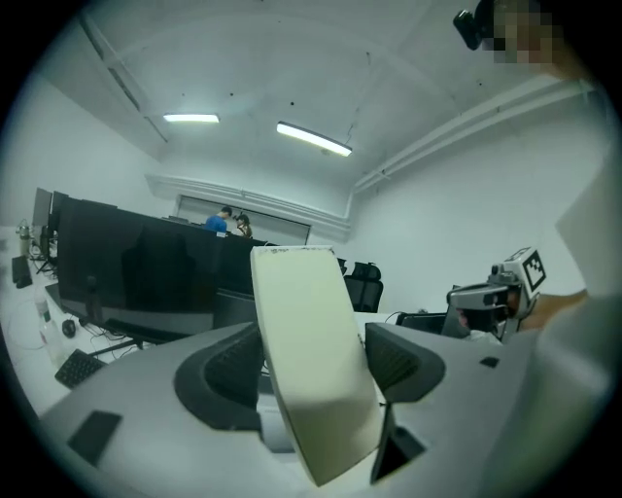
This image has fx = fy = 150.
Prompt: Need the farther of the spot at pixel [330, 201] and the spot at pixel [412, 274] from the camera. Reply in plain English.
Response: Comparing how far the spot at pixel [330, 201] and the spot at pixel [412, 274] are from the camera, the farther is the spot at pixel [330, 201].

Prompt: the spot at pixel [428, 143] or the spot at pixel [355, 167] nearer to camera
Reply in plain English.
Response: The spot at pixel [428, 143] and the spot at pixel [355, 167] differ in depth, and the closer of them is the spot at pixel [428, 143].

Prompt: How far does the camera sit from the spot at pixel [359, 248] (centimeters)? Reply in plain English.
Response: In camera coordinates, the spot at pixel [359, 248] has a depth of 318cm.

